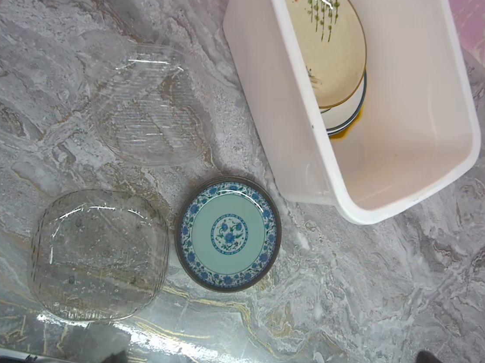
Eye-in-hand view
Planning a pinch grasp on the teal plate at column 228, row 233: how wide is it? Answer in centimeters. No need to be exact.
Approximately 15 centimeters.

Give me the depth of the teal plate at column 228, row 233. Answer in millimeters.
Approximately 419 millimeters.

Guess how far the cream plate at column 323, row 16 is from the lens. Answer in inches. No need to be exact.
Approximately 17 inches.

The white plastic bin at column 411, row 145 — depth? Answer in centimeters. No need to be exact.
Approximately 43 centimeters.

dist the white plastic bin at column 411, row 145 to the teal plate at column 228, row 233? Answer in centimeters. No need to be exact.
Approximately 29 centimeters.

